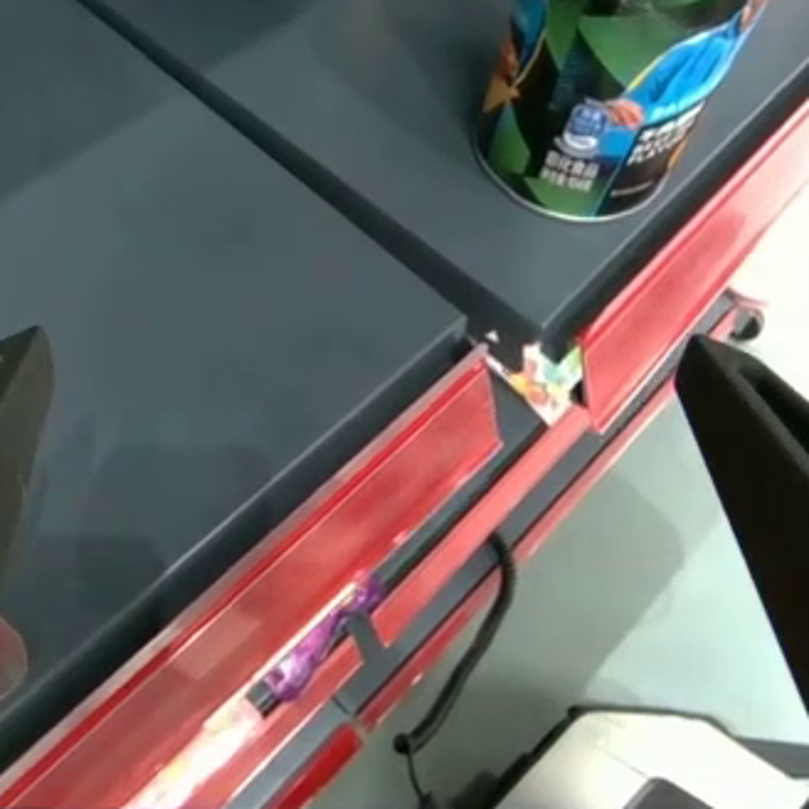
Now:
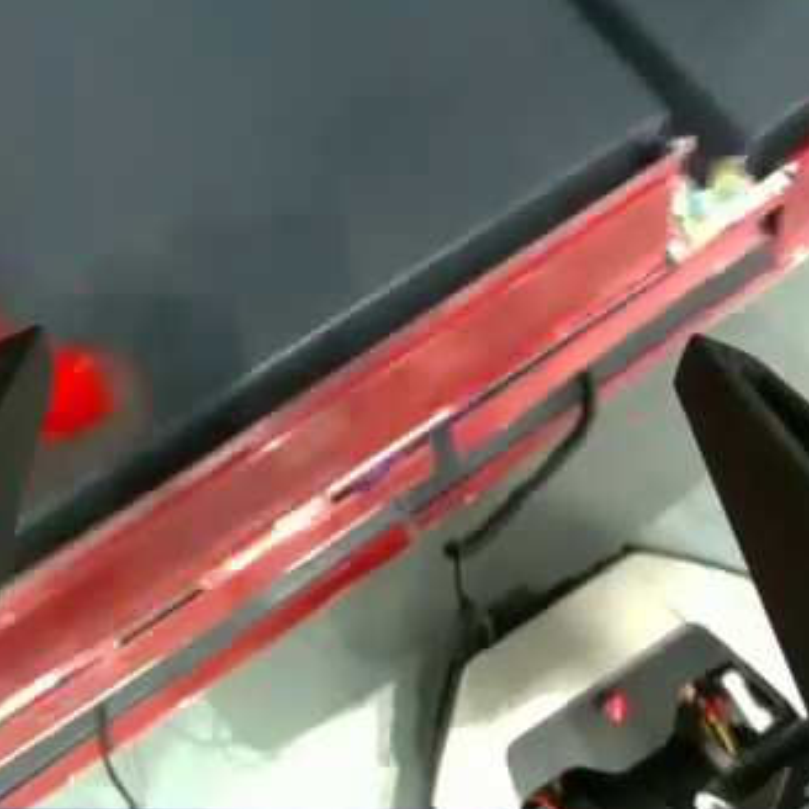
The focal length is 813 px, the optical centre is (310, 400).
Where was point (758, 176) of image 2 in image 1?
[556, 357]
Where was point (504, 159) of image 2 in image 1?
[345, 372]
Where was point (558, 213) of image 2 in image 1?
[398, 410]
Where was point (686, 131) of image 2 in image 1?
[488, 329]
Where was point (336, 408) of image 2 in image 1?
[232, 611]
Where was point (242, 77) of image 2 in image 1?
[115, 336]
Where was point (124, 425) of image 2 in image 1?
[36, 661]
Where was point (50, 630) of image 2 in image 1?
out of view
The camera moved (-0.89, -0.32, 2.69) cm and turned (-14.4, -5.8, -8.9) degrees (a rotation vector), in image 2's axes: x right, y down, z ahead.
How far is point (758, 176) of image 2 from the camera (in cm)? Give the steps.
Match in image 1: (556, 357)
Lens distortion: small
Corrected for the turn = (556, 357) rotated by (14.4, 5.8, 8.9) degrees = (682, 189)
Disparity in x = 682 - 758 = -76 px
Pixels from centre = 682 - 310 = 372 px
Depth = (focal length · move right - pixels from centre · move ahead) / disparity = (813 · (-0.89) - 372 · 2.69) / (-76) = (-723.57 - 1000.68) / (-76) = -1724.25 / (-76) = 22.7 cm
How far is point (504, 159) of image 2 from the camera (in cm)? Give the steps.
Match in image 1: (345, 372)
Lens distortion: small
Corrected for the turn = (345, 372) rotated by (14.4, 5.8, 8.9) degrees = (452, 173)
Disparity in x = 452 - 504 = -52 px
Pixels from centre = 452 - 310 = 142 px
Depth = (focal length · move right - pixels from centre · move ahead) / disparity = (813 · (-0.89) - 142 · 2.69) / (-52) = (-723.57 - 381.98) / (-52) = -1105.55 / (-52) = 21.3 cm
